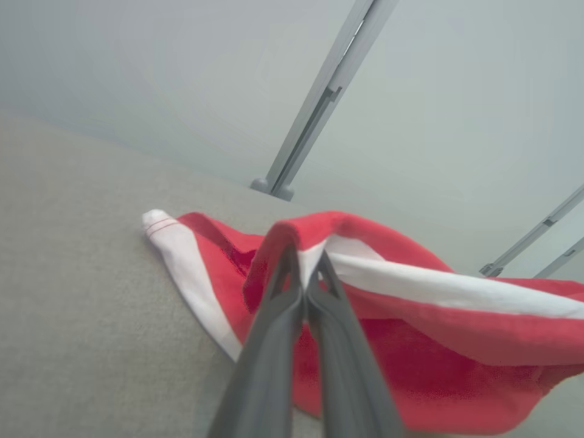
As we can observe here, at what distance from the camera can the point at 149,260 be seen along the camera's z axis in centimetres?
21.9

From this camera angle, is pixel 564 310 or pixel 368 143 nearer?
pixel 564 310

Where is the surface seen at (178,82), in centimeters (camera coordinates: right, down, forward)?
(-21.0, -25.4, 57.6)

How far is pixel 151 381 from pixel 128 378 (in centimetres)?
1.2

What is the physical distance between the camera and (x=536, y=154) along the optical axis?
841mm

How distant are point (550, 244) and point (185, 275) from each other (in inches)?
52.25

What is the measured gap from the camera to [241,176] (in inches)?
28.46

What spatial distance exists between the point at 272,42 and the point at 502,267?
1.202m

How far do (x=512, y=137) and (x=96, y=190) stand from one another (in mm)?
959

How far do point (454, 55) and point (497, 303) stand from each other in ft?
2.270

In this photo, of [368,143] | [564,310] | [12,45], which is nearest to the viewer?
[564,310]

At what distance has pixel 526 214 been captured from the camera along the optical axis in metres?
0.996

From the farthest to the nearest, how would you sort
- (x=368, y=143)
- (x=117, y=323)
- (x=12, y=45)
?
(x=368, y=143)
(x=12, y=45)
(x=117, y=323)

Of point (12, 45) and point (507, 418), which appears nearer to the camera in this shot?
point (507, 418)

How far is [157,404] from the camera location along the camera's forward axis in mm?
151

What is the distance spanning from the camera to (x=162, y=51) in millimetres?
541

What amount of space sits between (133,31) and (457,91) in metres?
0.674

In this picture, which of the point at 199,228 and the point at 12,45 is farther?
the point at 12,45

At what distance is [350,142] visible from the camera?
728mm

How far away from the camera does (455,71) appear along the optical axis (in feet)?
2.160

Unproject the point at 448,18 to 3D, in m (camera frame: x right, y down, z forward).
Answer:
(0.315, -0.405, 0.589)

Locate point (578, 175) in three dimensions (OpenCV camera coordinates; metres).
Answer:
(0.953, -0.148, 0.921)

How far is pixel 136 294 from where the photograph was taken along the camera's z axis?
7.61 inches
